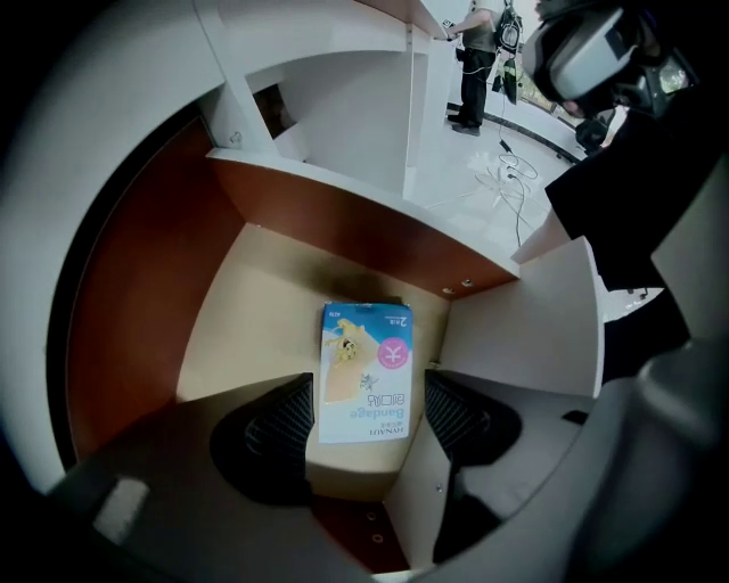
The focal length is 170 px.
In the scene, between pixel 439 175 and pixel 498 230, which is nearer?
pixel 498 230

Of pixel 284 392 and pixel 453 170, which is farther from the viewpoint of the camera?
pixel 453 170

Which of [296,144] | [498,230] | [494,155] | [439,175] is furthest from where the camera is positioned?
[494,155]

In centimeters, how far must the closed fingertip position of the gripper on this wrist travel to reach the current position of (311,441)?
12.4

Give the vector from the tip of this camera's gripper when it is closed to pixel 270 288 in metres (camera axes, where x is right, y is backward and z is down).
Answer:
(-0.104, -0.049, -0.054)

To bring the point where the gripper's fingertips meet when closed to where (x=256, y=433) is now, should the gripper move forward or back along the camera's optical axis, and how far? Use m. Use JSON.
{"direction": "back", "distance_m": 0.072}

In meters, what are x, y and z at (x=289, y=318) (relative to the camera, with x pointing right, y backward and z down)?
(-0.074, -0.158, 0.029)

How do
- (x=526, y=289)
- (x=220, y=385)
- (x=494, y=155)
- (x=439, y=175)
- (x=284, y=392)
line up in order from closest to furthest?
(x=284, y=392), (x=526, y=289), (x=220, y=385), (x=439, y=175), (x=494, y=155)

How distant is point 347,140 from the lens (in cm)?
50.8

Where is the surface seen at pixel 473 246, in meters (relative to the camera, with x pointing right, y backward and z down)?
(0.073, -0.105, -0.029)

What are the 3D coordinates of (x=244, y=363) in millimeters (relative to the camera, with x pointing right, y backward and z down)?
(-122, -143, 75)

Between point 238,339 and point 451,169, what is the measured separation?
136.8cm

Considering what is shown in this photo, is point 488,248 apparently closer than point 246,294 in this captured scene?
Yes

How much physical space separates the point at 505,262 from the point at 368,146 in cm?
64.6

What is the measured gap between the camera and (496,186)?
0.85m

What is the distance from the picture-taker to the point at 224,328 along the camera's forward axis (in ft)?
0.47

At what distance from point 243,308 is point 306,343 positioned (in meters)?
0.07

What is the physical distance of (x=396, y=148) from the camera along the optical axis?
19.49 inches

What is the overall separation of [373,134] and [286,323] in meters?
0.64

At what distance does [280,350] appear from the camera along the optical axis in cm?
15.2

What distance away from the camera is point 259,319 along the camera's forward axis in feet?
0.50

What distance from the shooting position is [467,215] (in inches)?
30.64

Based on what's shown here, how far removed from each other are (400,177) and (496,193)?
2.407 ft

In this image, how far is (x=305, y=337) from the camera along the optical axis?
0.516ft

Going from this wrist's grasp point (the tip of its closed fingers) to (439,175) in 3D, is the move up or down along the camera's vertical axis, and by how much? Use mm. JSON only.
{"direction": "up", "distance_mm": 764}

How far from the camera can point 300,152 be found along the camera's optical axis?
0.51 meters

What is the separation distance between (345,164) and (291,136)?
24.6cm
